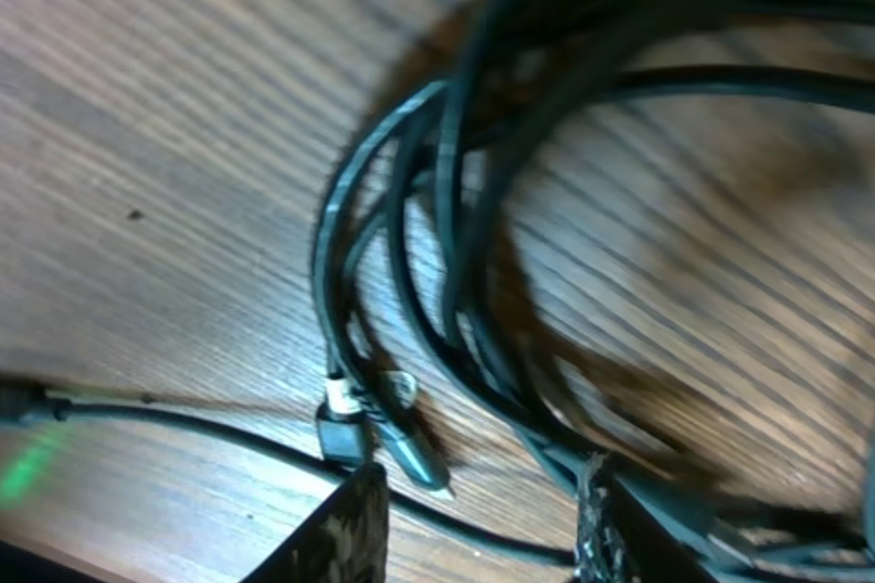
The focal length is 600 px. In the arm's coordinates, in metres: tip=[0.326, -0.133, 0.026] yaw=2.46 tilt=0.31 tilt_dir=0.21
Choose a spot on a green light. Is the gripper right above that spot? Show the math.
Green light: pixel (8, 492)
Spot straight below the gripper: (510, 374)
Gap right in the image ≈ -0.213 m
Gap up in the image ≈ -0.143 m
Image right, in the arm's axes = (cos(yaw), sin(yaw)) = (cos(2.46), sin(2.46)) = (-0.777, 0.630)
Image up, in the arm's axes = (-sin(yaw), cos(yaw)) = (-0.630, -0.777)
Move = gap right × image right + gap up × image up = -0.213 × (-0.777, 0.630) + (-0.143) × (-0.630, -0.777) = (0.256, -0.023) m
Target = tip + move = (0.326, -0.133) + (0.256, -0.023) = (0.582, -0.156) m
Distance to move = √(0.256² + (-0.023)²) = 0.257 m
Lined up (within 0.02 m)? 0.257 ≥ 0.02, so no
